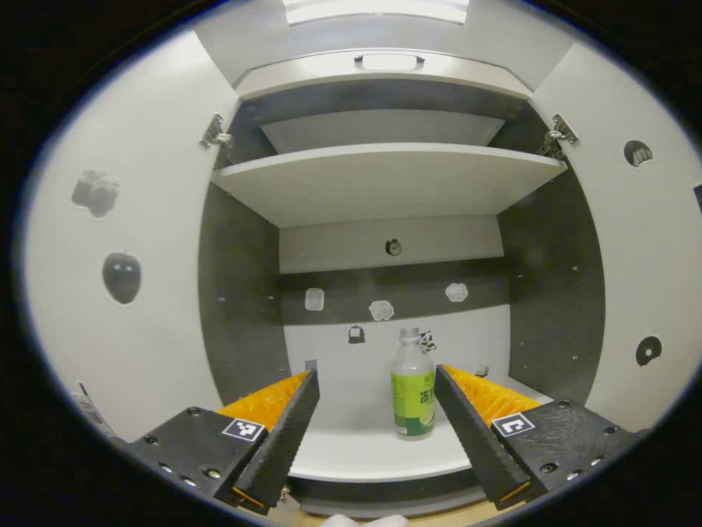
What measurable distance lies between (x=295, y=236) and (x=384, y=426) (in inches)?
18.30

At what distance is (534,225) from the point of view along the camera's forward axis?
1.037ft

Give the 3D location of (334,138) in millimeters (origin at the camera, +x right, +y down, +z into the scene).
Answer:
(-39, -280, 403)

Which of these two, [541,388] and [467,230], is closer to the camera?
[541,388]

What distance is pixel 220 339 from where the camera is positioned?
0.234 m

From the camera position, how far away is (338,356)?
1.461 feet

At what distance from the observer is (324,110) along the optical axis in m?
0.308

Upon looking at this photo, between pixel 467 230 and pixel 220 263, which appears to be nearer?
pixel 220 263

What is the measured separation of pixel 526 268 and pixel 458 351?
0.241 m

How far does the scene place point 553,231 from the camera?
266 millimetres

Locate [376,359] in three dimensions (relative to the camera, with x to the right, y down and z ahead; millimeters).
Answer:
(49, 223, 438)

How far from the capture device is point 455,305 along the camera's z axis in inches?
17.35

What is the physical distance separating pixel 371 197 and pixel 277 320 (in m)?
0.314

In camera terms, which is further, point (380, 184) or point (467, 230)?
point (467, 230)

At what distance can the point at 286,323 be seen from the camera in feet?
1.511

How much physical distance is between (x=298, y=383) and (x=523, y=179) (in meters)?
0.406

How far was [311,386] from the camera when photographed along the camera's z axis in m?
0.135

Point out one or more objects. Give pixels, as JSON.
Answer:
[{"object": "clear bottle", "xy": [412, 395]}]
